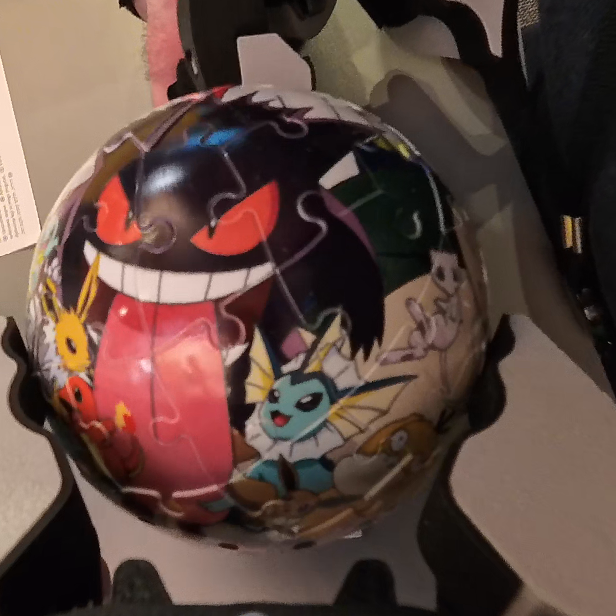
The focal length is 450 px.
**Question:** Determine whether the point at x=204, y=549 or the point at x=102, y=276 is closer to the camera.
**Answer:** The point at x=102, y=276, I think.

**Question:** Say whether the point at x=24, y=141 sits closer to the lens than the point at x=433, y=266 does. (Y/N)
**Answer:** N

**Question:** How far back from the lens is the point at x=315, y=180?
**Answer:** The depth is 8.6 cm.

